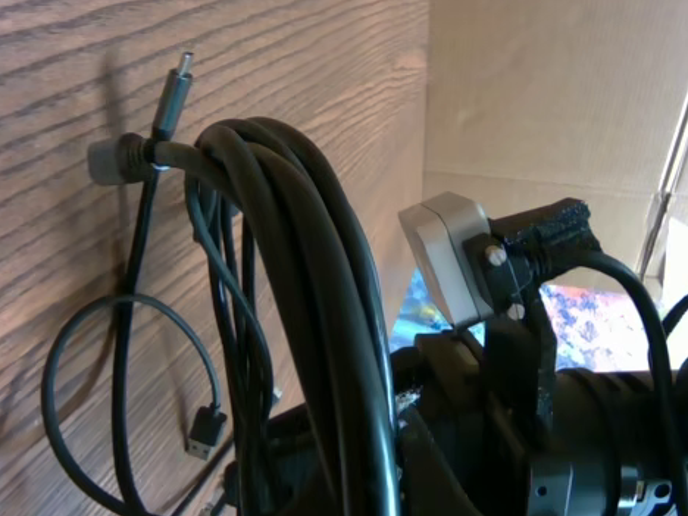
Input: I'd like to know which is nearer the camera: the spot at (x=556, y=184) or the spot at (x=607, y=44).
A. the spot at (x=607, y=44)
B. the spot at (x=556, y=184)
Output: A
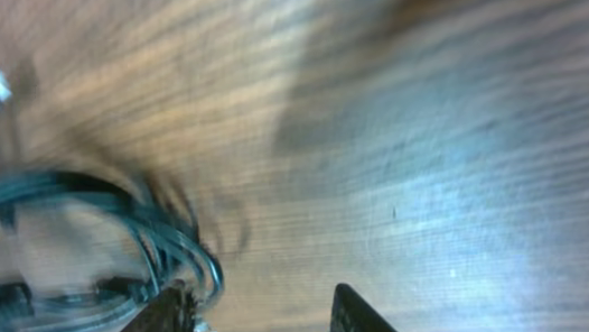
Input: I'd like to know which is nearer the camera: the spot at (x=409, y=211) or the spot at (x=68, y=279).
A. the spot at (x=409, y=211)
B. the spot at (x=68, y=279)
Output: A
